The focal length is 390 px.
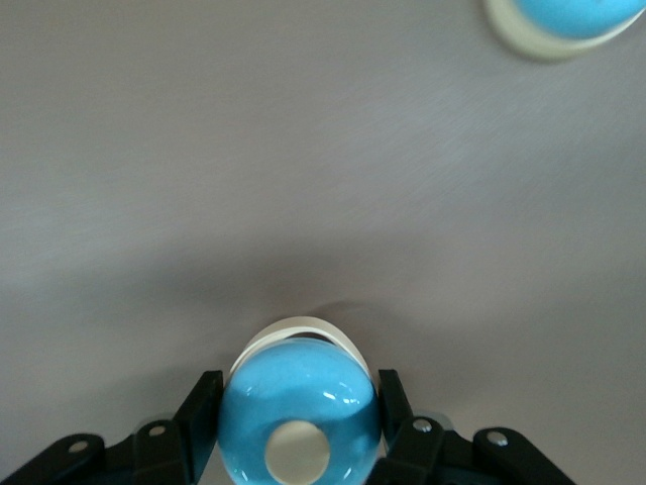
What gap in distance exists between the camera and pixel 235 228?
181 mm

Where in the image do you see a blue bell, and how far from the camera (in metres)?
[299, 413], 0.118 metres

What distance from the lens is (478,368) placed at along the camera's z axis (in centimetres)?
18.3

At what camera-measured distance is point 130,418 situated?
0.191 m

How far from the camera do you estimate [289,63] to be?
0.570 feet

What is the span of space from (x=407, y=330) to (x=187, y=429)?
104 mm

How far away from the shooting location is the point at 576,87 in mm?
170

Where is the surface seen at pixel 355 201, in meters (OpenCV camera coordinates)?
(0.014, -0.019, 0.178)

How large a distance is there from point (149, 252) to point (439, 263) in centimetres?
13.5

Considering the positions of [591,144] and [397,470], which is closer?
[397,470]

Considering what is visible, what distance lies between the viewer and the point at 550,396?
182 mm

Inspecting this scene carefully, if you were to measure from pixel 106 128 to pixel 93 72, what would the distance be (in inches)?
1.02

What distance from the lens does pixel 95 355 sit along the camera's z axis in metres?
0.189

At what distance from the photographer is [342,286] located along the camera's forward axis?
182 mm

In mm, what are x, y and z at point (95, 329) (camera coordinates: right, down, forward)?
(-111, 42, 188)

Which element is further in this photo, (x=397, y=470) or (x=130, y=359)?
(x=130, y=359)

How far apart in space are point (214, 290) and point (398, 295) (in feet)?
0.282
